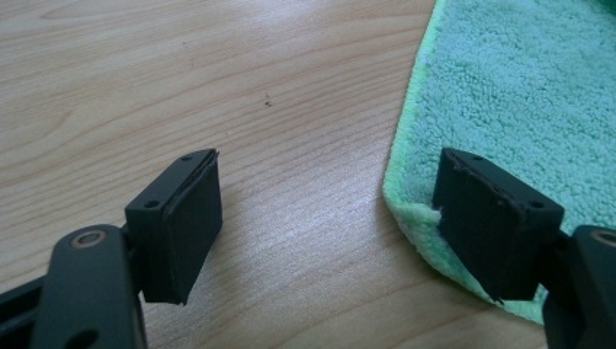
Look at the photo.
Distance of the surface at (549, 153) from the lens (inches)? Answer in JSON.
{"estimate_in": 4.1}
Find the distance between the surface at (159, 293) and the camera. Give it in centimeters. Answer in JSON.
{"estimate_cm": 6.8}
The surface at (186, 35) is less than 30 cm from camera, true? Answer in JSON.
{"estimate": true}
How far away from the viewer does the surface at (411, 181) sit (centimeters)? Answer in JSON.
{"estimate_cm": 10.0}
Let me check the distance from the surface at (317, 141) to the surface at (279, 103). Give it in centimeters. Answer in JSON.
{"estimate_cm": 2.3}
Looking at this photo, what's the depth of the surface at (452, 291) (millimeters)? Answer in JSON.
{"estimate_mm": 95}
